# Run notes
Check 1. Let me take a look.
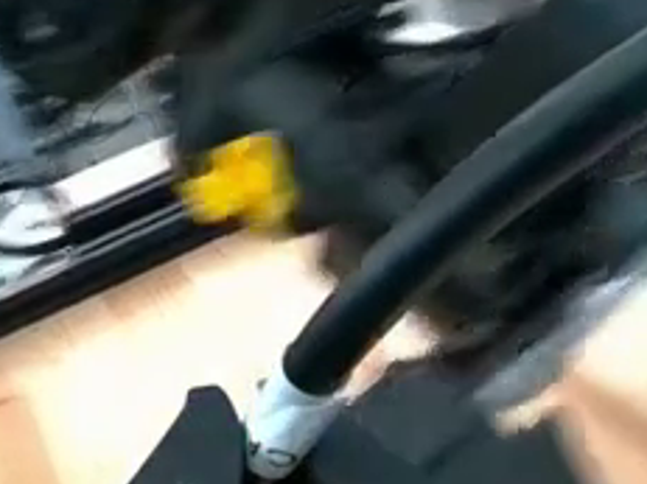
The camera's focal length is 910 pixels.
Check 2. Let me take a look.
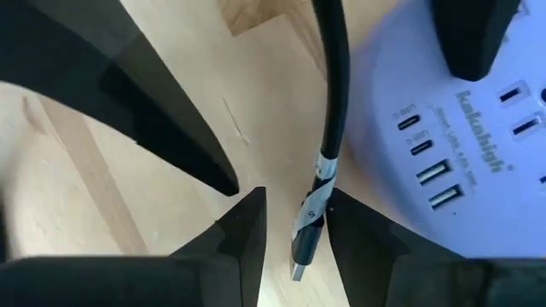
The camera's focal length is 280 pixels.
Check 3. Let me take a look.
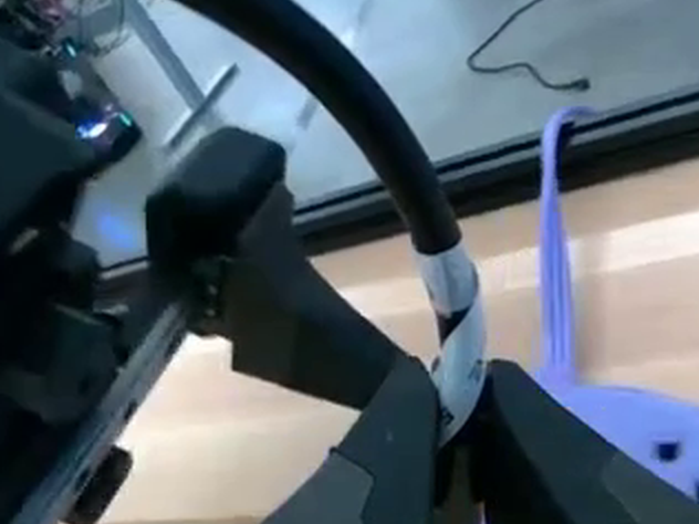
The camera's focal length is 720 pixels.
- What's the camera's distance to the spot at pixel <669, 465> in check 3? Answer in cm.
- 15.7 centimetres
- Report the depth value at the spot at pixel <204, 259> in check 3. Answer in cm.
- 20.4 centimetres
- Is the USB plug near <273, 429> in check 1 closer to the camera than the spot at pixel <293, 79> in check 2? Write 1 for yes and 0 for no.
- 1
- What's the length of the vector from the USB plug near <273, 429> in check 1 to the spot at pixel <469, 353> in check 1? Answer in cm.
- 12.4 centimetres
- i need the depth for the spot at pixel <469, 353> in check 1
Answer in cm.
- 20.5 centimetres
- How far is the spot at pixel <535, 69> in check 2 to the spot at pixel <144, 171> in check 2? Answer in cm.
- 16.0 centimetres
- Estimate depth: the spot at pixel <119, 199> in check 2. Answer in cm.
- 12.5 centimetres
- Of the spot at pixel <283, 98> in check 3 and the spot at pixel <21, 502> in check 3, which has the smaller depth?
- the spot at pixel <21, 502> in check 3
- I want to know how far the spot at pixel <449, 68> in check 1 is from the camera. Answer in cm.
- 23.9 centimetres
